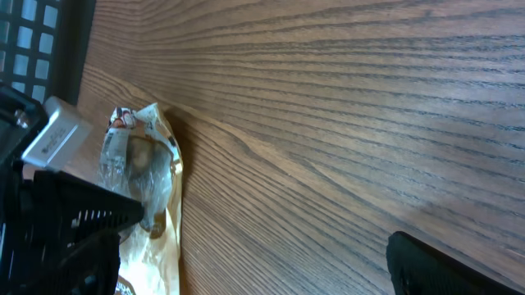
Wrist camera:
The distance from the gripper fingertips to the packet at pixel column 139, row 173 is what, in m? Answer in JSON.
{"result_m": 0.195}
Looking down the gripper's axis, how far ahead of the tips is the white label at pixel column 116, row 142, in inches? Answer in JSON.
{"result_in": 6.6}
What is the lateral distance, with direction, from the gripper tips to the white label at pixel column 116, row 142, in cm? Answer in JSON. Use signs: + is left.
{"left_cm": 14.3}
